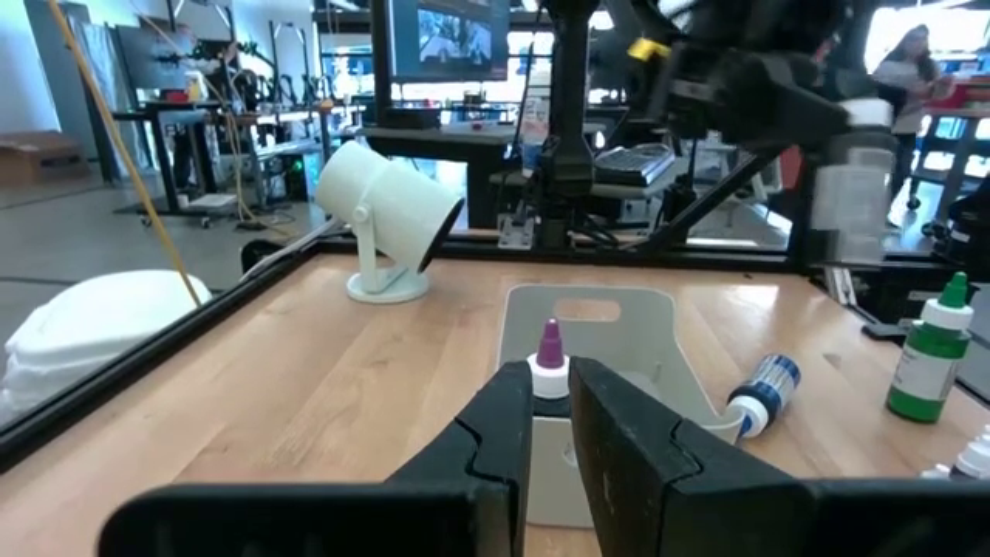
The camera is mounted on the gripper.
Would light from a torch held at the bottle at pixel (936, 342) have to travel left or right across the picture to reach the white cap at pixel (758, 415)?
Left

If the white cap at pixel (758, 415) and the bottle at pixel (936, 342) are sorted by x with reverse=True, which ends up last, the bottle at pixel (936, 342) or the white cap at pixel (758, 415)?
The white cap

